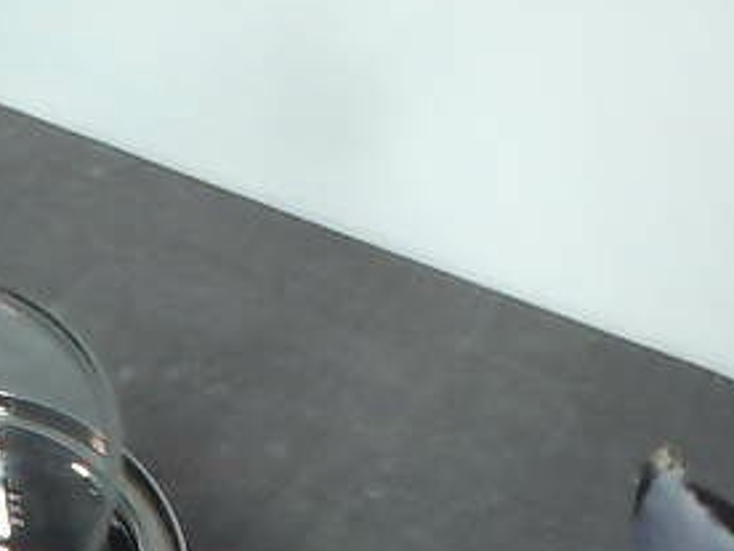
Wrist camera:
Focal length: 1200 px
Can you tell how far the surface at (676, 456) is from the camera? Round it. 80 centimeters
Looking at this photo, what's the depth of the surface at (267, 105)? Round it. 91 centimeters
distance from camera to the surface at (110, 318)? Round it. 82 centimeters
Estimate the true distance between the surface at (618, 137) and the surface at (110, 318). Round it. 36 centimeters
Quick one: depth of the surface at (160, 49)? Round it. 93 centimeters
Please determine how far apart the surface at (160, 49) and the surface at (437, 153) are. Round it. 23 centimeters
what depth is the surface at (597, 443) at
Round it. 80 centimeters
